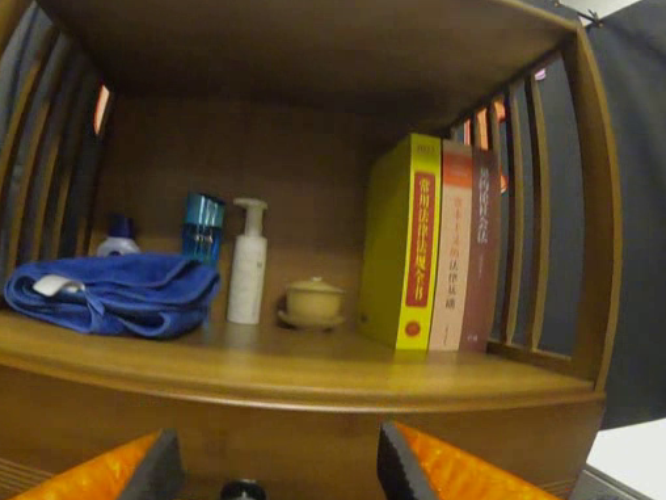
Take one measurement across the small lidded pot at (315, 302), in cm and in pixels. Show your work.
Actual size ~ 8.4 cm
Edges: (278, 303), (342, 303)
Apparent size = 342 - 278 = 64 px
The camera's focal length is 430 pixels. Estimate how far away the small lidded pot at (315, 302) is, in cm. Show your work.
Depth = focal length * actual size / apparent size = 430 * 8.4 / 64 = 56.4 cm
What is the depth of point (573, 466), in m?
0.25
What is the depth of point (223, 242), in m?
0.61
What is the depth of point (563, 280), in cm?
103.9
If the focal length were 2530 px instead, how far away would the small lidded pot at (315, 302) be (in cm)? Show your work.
Depth = focal length * actual size / apparent size = 2530 * 8.4 / 64 = 332.1 cm
